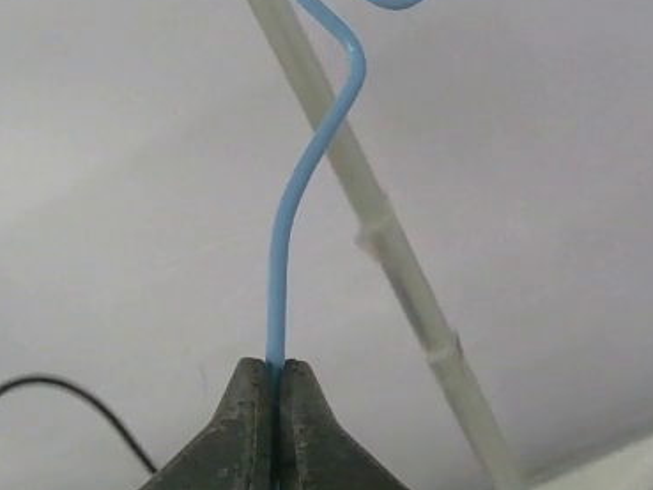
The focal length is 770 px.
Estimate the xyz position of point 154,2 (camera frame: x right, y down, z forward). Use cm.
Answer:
(-13.9, -19.5, 61.8)

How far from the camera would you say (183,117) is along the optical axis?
2.135 ft

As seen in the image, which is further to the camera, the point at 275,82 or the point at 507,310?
the point at 507,310

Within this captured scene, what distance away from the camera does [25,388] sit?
2.391 ft

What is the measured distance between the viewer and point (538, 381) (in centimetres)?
76.1

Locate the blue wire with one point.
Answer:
[296,195]

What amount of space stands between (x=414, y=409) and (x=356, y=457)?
2.257 feet

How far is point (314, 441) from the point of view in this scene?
98 millimetres

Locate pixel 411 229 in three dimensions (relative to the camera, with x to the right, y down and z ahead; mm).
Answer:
(76, -14, 699)

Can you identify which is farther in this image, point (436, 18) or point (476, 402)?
point (436, 18)

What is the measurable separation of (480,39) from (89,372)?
18.48 inches

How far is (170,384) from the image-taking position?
0.74 m

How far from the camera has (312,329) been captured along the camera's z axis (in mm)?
728

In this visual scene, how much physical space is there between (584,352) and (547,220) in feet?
0.48

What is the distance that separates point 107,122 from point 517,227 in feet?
1.23

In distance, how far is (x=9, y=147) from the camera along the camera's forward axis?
0.65 meters

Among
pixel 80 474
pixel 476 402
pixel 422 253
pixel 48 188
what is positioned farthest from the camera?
pixel 80 474

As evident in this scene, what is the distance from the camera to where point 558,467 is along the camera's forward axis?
29.25 inches
